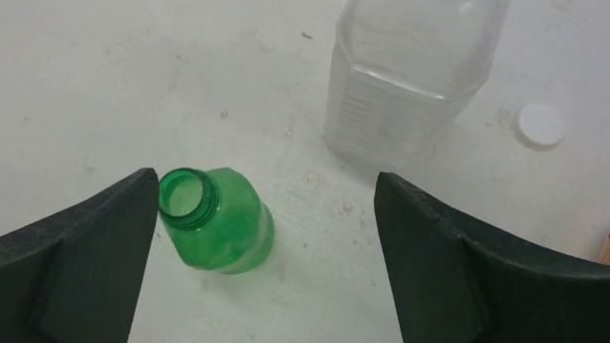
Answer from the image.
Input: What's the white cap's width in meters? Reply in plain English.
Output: Maybe 0.041 metres.
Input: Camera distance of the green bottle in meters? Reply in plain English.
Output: The depth is 0.206 metres.
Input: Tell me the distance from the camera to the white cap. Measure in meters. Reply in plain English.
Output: It's 0.359 metres away.
